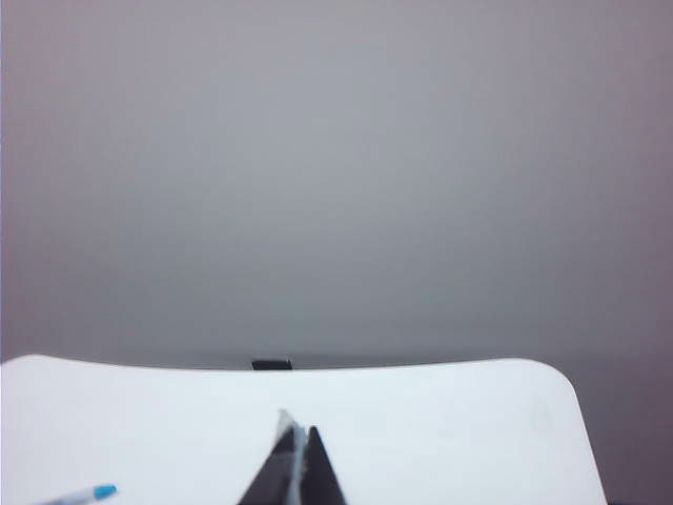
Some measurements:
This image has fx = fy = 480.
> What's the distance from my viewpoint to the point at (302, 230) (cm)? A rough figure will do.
about 82 centimetres
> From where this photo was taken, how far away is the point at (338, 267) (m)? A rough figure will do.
about 0.84 metres
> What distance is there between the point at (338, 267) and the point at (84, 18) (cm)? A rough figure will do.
about 56 centimetres
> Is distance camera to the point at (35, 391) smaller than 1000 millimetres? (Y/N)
Y
